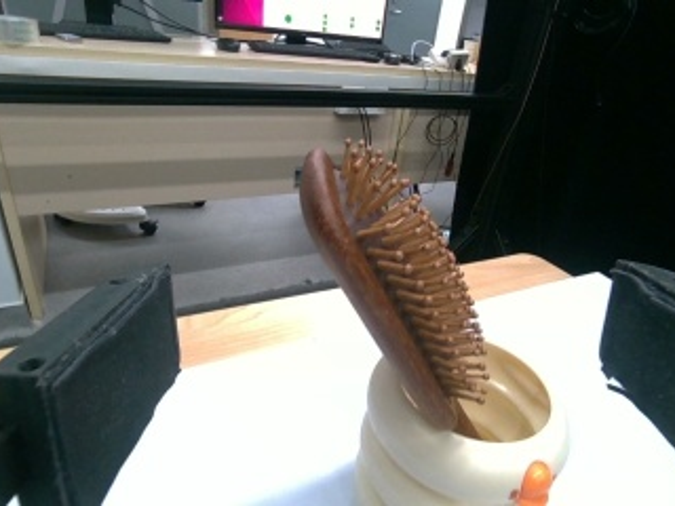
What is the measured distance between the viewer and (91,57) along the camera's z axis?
1066mm

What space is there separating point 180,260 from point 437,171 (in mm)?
1026

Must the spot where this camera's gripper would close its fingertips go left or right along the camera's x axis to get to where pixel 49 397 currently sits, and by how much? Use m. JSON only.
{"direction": "left", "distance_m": 0.047}

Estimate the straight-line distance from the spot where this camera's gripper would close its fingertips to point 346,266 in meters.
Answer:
0.036

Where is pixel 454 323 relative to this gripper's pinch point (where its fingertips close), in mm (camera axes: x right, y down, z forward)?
(33, 20, 60)

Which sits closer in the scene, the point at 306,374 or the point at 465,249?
the point at 306,374

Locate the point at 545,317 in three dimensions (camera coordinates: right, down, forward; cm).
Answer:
(21.9, 6.8, 47.9)

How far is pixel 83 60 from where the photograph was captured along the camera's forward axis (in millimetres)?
1049

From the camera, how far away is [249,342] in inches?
16.32

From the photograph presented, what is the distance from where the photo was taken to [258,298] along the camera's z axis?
154.3 centimetres

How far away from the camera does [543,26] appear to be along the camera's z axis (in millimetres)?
1226

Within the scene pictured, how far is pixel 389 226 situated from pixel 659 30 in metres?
1.403

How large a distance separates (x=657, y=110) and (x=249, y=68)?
3.597 feet

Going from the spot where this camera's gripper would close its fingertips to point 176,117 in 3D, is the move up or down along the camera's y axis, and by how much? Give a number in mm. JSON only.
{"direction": "up", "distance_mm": 379}

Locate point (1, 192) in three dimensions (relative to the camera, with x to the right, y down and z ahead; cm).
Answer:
(-84.6, -15.1, 114.1)

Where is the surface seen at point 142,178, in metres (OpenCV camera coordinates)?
(-0.556, -0.213, 1.298)

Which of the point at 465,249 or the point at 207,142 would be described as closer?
the point at 207,142

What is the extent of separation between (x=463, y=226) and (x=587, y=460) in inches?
51.37

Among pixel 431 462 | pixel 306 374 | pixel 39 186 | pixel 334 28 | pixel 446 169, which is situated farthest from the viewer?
pixel 446 169

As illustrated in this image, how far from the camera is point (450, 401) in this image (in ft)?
0.622

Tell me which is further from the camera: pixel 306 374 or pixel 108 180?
pixel 108 180

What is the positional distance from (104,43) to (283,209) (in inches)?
44.16

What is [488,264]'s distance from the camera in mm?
602

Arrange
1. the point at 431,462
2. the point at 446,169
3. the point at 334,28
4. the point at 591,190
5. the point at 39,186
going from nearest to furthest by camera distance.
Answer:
1. the point at 431,462
2. the point at 39,186
3. the point at 591,190
4. the point at 334,28
5. the point at 446,169

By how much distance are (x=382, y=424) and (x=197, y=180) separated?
50.06 inches

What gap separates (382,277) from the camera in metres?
0.158

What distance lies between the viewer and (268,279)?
5.388 feet
